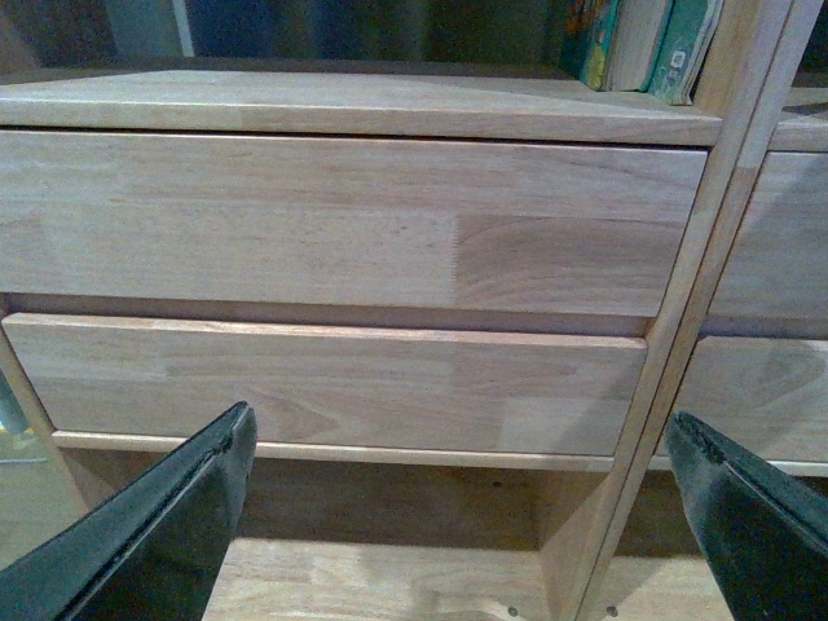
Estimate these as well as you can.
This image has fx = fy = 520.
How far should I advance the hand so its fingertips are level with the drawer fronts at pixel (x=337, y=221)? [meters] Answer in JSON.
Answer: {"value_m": 0.285}
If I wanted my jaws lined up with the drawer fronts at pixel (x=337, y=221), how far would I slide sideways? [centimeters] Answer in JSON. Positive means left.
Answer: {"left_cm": 6.4}
